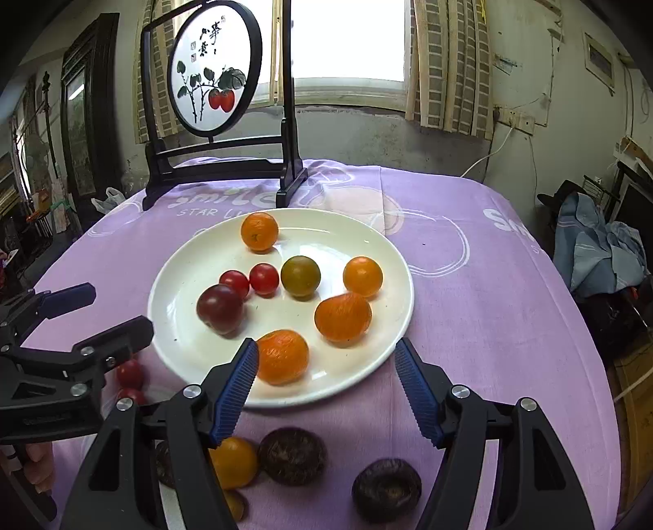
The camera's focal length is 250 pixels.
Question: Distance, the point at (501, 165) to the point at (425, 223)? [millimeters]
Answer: 870 millimeters

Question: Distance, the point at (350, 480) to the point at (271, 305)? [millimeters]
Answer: 169 millimeters

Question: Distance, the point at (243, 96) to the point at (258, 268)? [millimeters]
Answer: 302 millimeters

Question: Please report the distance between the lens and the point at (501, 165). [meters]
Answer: 0.814 meters

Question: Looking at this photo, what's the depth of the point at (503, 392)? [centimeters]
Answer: 15.6 centimeters

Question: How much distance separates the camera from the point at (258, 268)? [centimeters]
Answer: 23.5 centimeters

